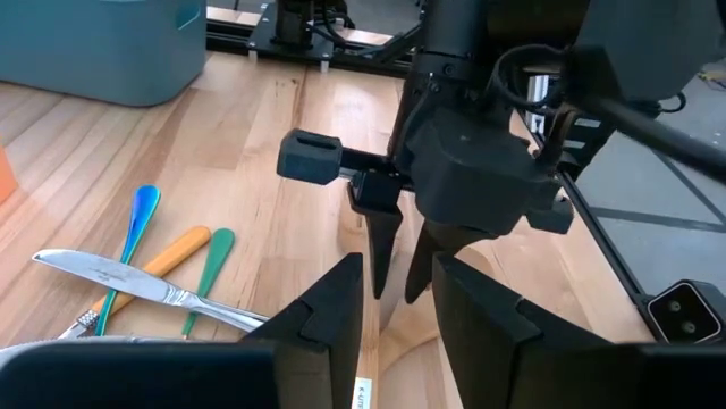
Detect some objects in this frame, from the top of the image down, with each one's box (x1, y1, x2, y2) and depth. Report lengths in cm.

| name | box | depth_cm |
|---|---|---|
| blue plastic bin | [0, 0, 206, 106] | 36.3 |
| orange object | [0, 147, 17, 203] | 30.0 |
| blue green spoon | [95, 185, 160, 336] | 29.8 |
| orange handled utensil | [58, 226, 211, 339] | 29.6 |
| green handled utensil | [183, 228, 235, 340] | 30.1 |
| silver butter knife | [33, 249, 269, 332] | 25.1 |

